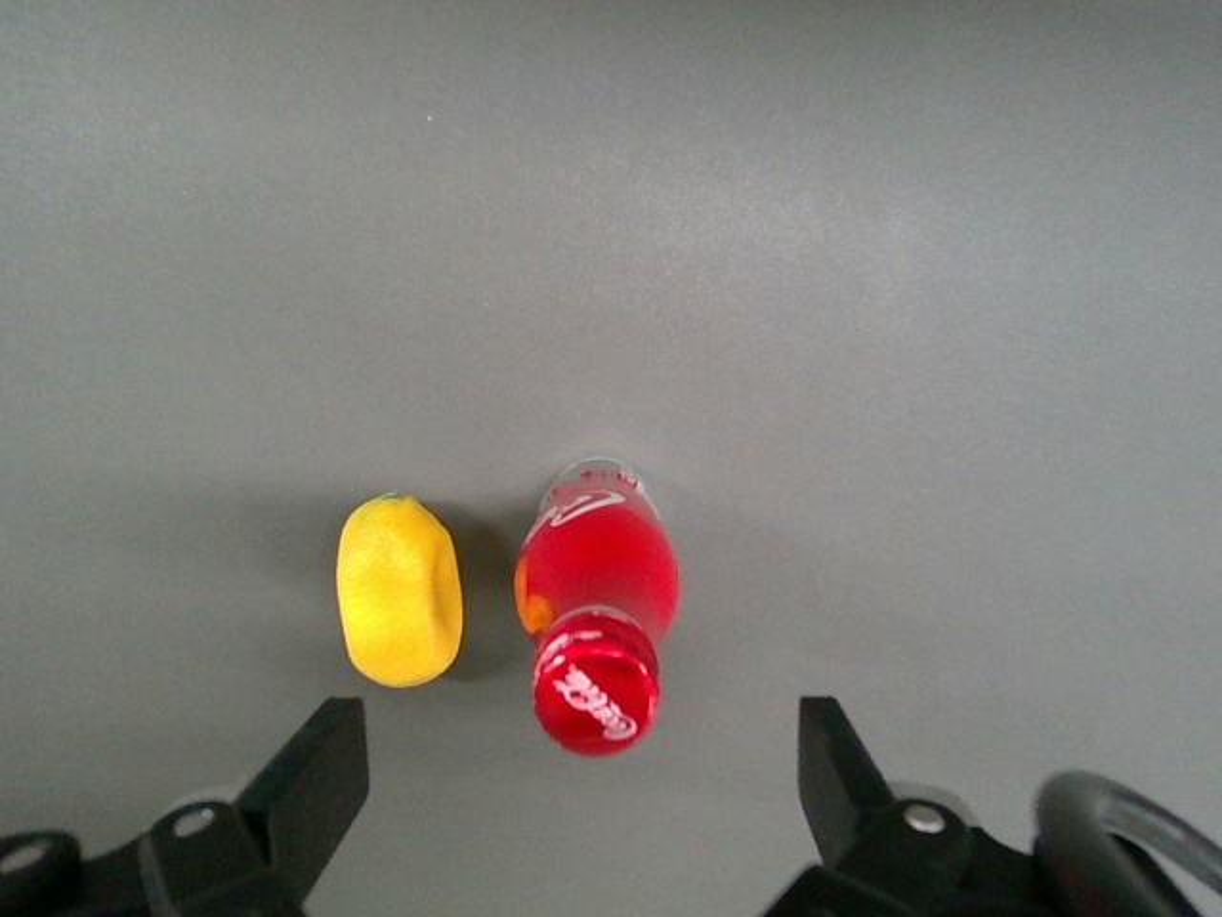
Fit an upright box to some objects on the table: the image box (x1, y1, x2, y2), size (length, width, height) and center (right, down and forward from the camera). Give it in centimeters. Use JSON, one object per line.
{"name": "red bottle", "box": [516, 458, 680, 755], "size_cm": [4.5, 3.4, 18.4], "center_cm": [-0.6, 2.8, 23.6]}

